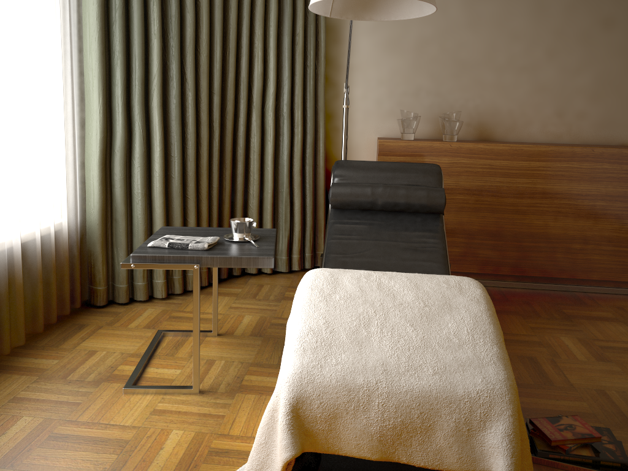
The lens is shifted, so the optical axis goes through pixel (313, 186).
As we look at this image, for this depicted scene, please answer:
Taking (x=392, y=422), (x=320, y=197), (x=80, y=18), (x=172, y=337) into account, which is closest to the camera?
(x=392, y=422)

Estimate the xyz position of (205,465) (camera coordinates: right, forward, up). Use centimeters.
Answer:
(-32, 160, -82)

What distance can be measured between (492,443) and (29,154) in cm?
206

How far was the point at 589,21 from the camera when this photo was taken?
140 inches

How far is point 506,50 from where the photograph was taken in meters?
3.63

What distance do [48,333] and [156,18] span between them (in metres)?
1.62

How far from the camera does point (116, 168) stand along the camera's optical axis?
110 inches

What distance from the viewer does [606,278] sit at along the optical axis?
10.9 ft

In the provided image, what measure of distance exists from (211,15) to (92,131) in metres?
0.93

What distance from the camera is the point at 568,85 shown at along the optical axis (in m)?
3.62

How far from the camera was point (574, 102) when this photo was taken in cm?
363

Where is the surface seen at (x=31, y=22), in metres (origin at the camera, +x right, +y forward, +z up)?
(-1.17, 2.24, 0.68)

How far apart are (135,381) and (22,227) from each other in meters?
0.84

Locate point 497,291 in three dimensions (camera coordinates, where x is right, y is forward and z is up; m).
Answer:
(1.12, 3.33, -0.64)

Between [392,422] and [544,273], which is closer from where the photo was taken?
[392,422]

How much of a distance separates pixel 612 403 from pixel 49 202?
246 centimetres

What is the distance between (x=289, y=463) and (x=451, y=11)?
122 inches

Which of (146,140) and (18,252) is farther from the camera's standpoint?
(146,140)

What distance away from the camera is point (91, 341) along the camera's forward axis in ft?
7.96

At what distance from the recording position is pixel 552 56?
361cm

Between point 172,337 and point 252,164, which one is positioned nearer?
point 172,337

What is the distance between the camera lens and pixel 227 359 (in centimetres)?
229

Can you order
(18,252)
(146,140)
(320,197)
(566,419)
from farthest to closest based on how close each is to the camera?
1. (320,197)
2. (146,140)
3. (18,252)
4. (566,419)
